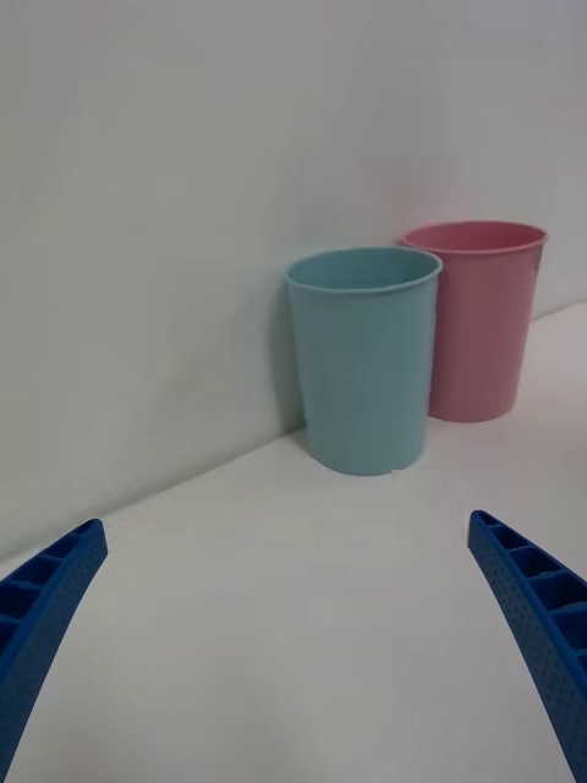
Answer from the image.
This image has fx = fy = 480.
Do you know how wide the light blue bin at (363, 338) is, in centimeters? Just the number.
14.2
